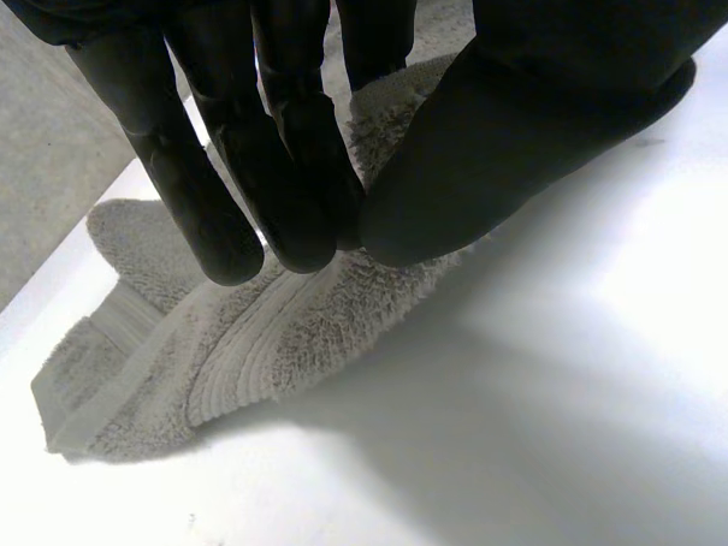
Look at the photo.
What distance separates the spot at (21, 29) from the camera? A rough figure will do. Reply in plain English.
The camera sees the spot at (21, 29) at a depth of 58 cm.
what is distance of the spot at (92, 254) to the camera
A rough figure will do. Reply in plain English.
Relative to the camera, the spot at (92, 254) sits at a depth of 58 cm.
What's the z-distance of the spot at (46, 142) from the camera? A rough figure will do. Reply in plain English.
The camera is separated from the spot at (46, 142) by 61 cm.
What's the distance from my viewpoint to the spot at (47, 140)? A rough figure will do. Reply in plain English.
The distance between the lens and the spot at (47, 140) is 61 cm.
